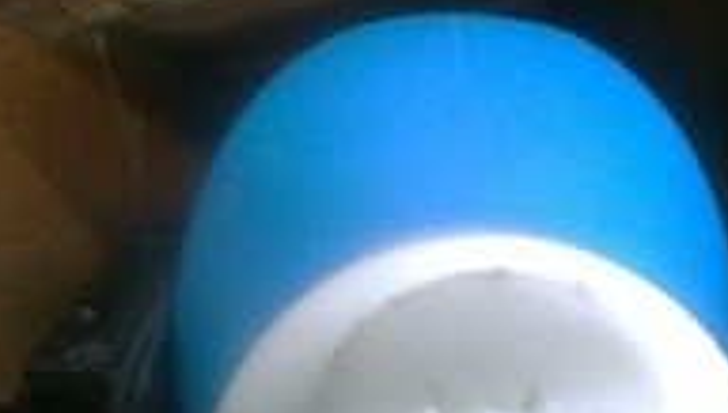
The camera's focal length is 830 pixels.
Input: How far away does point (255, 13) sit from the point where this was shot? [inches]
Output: about 6.4 inches
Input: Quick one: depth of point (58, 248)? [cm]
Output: about 9.3 centimetres
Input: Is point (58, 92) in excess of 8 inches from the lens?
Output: no
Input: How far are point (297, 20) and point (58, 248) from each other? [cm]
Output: about 9.4 centimetres
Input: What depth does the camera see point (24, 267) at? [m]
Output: about 0.087 metres
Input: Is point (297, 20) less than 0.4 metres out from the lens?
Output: yes
